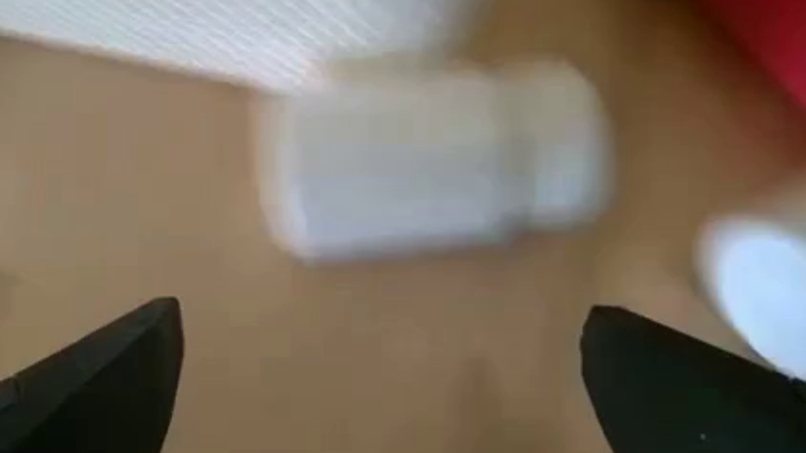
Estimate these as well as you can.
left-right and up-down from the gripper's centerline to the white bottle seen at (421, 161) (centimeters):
right: 1.3 and up: 1.6
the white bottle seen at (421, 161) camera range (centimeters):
15.3
